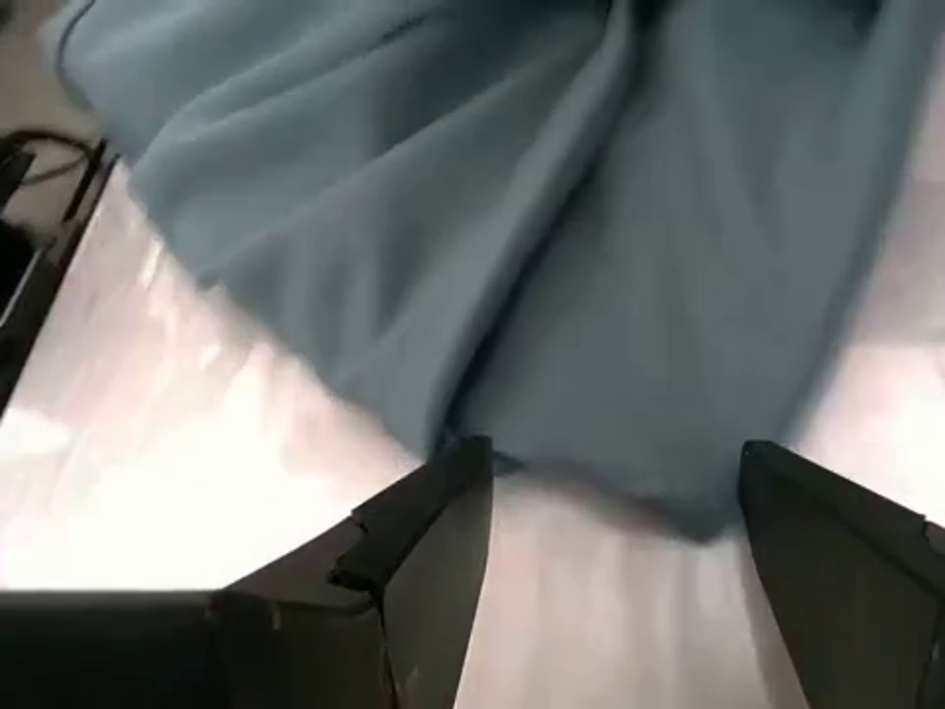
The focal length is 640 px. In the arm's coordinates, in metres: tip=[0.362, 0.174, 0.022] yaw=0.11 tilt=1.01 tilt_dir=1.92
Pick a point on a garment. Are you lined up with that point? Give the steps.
Garment: pixel (532, 203)
Spot straight below the gripper: (632, 492)
Gap right in the image ≈ -0.013 m
Gap up in the image ≈ 0.061 m
Image right, in the arm's axes = (cos(yaw), sin(yaw)) = (cos(0.11), sin(0.11)) = (0.994, 0.110)
Image up, in the arm's axes = (-sin(yaw), cos(yaw)) = (-0.110, 0.994)
Move = gap right · image right + gap up · image up = -0.013 · (0.994, 0.110) + 0.061 · (-0.110, 0.994) = (-0.020, 0.059) m
Target = tip + move = (0.362, 0.174) + (-0.020, 0.059) = (0.342, 0.233) m
Length of the move = √((-0.020)² + 0.059²) = 0.062 m
Lined up (within 0.02 m)? 0.062 ≥ 0.02, so no
